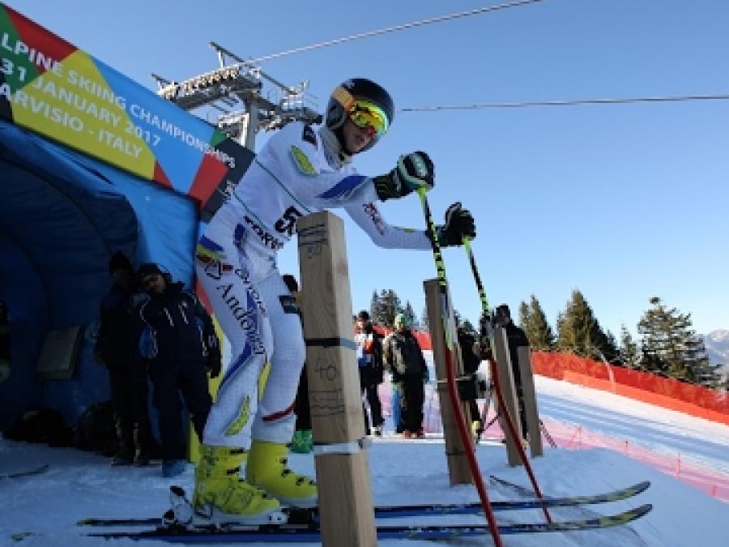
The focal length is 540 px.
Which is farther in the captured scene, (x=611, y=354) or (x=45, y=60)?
(x=611, y=354)

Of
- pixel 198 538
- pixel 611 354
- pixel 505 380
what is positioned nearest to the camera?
pixel 198 538

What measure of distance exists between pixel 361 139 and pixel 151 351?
3.34m

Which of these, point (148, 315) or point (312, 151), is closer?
point (312, 151)

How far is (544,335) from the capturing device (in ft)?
186

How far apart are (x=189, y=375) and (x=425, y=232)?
3.31m

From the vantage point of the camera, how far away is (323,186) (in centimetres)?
272

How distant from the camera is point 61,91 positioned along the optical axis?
210 inches

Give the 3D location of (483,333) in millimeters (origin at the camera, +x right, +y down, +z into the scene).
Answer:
(738, 371, 3322)

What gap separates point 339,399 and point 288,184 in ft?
4.79

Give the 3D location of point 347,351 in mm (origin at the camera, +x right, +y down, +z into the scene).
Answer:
(-60, 265, 1825)

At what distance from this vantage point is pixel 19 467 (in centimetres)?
532

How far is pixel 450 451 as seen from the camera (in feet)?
12.4

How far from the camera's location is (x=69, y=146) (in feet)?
17.6

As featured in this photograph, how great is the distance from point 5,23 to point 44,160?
127 centimetres

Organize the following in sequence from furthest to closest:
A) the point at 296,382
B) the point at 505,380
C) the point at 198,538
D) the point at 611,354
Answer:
the point at 611,354, the point at 505,380, the point at 296,382, the point at 198,538

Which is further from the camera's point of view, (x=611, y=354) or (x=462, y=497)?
(x=611, y=354)

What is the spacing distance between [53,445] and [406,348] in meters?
5.28

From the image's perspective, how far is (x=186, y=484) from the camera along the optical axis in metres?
4.58

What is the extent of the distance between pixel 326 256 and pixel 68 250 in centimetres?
651

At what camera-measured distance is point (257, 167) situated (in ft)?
9.86

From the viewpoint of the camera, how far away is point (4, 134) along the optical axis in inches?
187

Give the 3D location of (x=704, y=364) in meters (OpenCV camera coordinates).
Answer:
(33.99, 9.08, 54.12)
